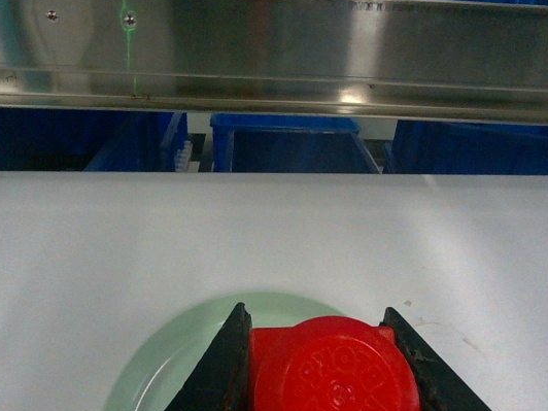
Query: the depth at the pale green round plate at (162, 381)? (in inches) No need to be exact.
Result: Close to 10 inches.
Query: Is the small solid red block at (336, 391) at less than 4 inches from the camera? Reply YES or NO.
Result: YES
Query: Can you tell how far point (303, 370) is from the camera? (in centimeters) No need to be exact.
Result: Point (303, 370) sits about 7 centimeters away.
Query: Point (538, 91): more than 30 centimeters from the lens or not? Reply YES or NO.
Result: YES
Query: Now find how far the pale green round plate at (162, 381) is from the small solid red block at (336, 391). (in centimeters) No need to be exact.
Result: Around 22 centimeters, point to point.
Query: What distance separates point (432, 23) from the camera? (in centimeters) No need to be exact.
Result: Roughly 33 centimeters from the viewpoint.
